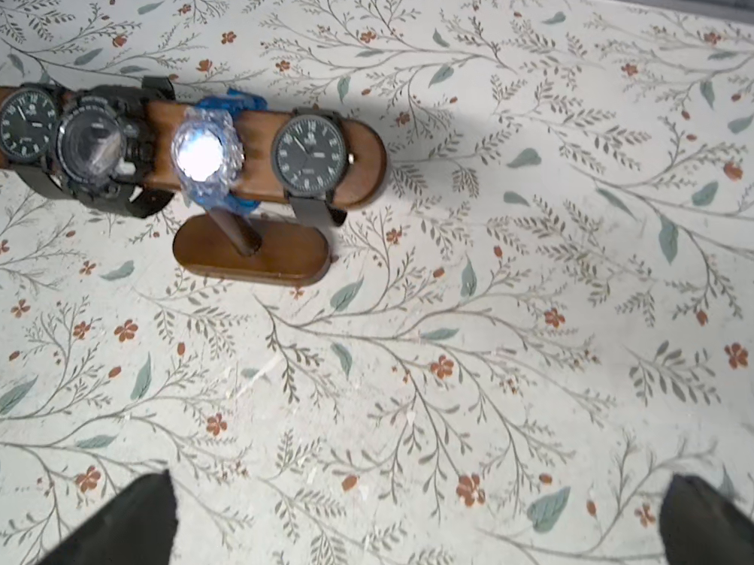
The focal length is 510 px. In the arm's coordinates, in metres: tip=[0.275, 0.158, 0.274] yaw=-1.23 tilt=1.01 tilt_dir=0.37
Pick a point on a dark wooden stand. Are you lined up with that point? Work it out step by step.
Dark wooden stand: pixel (267, 251)
Spot straight below the gripper: (440, 534)
Gap right in the image ~ -0.135 m
Gap up in the image ~ 0.178 m
Image right, in the arm's axes = (cos(yaw), sin(yaw)) = (cos(-1.23), sin(-1.23)) = (0.334, -0.942)
Image up, in the arm's axes = (-sin(yaw), cos(yaw)) = (0.942, 0.334)
Move = gap right * image right + gap up * image up = -0.135 * (0.334, -0.942) + 0.178 * (0.942, 0.334) = (0.123, 0.187) m
Goal = tip + move = (0.275, 0.158) + (0.123, 0.187) = (0.398, 0.345) m
Length of the move = sqrt(0.123**2 + 0.187**2) = 0.224 m
Lined up (within 0.02 m)? 0.224 >= 0.02, so no
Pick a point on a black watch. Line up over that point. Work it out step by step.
Black watch: pixel (27, 116)
Spot straight below the gripper: (440, 534)
Gap right in the image ~ -0.231 m
Gap up in the image ~ 0.185 m
Image right, in the arm's axes = (cos(yaw), sin(yaw)) = (cos(-1.23), sin(-1.23)) = (0.334, -0.942)
Image up, in the arm's axes = (-sin(yaw), cos(yaw)) = (0.942, 0.334)
Move = gap right * image right + gap up * image up = -0.231 * (0.334, -0.942) + 0.185 * (0.942, 0.334) = (0.097, 0.279) m
Goal = tip + move = (0.275, 0.158) + (0.097, 0.279) = (0.372, 0.437) m
Length of the move = sqrt(0.097**2 + 0.279**2) = 0.295 m
Lined up before the move (within 0.02 m)? 0.295 >= 0.02, so no
